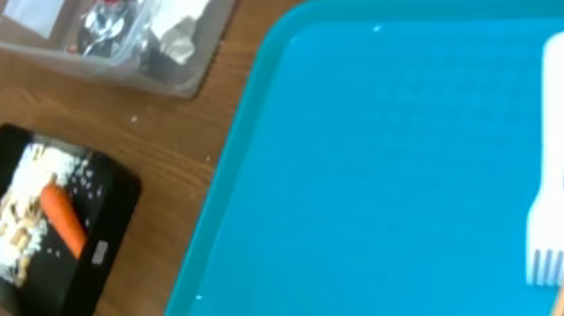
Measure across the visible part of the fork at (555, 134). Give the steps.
Actual size ≈ 15.5 cm
Opposite edges: (549, 285), (560, 32)
Apparent size = √((560 − 549)² + (285 − 32)²) = 253 px
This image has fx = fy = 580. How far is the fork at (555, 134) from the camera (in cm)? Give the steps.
Depth = focal length × actual size ÷ apparent size = 580 × 15.5 ÷ 253 = 35.5 cm
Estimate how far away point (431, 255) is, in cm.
37.7
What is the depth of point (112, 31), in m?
0.558
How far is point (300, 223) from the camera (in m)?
0.448
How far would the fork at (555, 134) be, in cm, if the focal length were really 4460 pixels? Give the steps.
Depth = focal length × actual size ÷ apparent size = 4460 × 15.5 ÷ 253 = 273.2 cm
